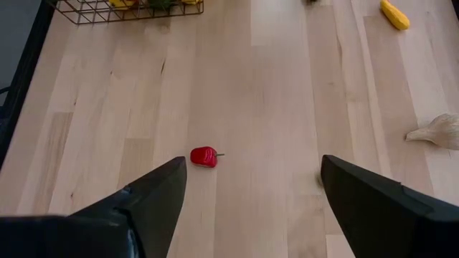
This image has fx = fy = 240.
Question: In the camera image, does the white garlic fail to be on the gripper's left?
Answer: yes

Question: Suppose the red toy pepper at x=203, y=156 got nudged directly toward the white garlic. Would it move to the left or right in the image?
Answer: right

